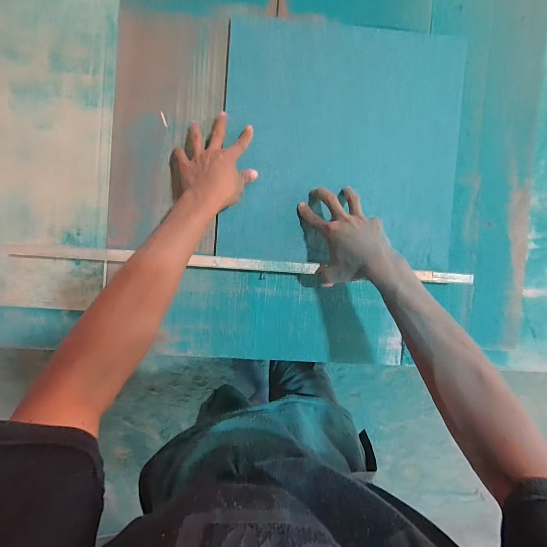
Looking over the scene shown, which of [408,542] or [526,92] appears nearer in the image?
[408,542]

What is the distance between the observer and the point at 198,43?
489 mm

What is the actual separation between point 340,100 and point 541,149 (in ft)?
1.26

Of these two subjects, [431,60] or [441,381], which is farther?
[431,60]

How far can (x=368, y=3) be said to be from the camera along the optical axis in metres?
0.52

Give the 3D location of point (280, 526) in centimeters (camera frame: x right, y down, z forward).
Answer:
(0.6, 21.6, 25.4)

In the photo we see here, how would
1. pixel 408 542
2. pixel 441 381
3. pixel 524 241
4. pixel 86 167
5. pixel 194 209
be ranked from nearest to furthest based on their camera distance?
pixel 408 542, pixel 441 381, pixel 194 209, pixel 86 167, pixel 524 241

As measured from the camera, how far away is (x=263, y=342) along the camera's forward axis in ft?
1.75

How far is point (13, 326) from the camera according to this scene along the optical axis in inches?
19.60

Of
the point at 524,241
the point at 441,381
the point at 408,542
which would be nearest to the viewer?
the point at 408,542

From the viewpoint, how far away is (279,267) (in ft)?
1.53

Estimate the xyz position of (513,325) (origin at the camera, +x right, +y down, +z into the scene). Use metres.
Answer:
(0.442, 0.096, 0.547)

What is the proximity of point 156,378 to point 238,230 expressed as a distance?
1.07 m

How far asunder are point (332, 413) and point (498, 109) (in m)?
0.63

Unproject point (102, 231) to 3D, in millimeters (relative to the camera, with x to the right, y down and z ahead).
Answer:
(-288, -71, 500)

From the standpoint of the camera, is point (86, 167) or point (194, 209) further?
point (86, 167)

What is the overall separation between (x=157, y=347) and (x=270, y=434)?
0.781 ft

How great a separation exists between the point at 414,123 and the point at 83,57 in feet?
1.82

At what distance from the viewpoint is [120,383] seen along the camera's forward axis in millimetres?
291

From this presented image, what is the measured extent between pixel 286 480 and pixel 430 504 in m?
1.42

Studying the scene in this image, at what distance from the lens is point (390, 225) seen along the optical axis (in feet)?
1.67

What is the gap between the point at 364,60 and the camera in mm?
495

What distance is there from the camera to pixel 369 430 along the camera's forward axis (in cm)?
132.1
